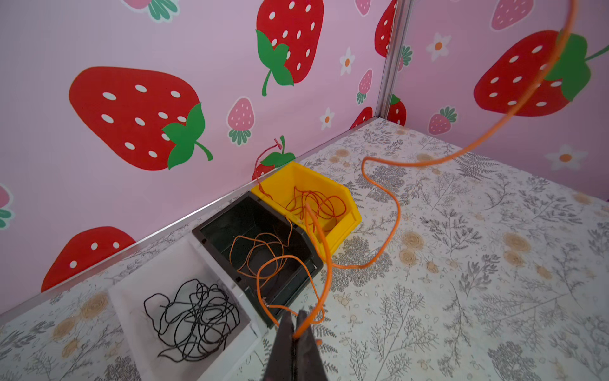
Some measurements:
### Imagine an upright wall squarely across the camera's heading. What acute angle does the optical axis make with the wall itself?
about 49°

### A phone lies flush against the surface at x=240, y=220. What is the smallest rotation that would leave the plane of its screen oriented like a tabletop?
about 89°

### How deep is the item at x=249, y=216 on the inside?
about 7.8 centimetres

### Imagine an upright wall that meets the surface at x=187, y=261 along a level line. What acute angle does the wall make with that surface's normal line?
about 80°

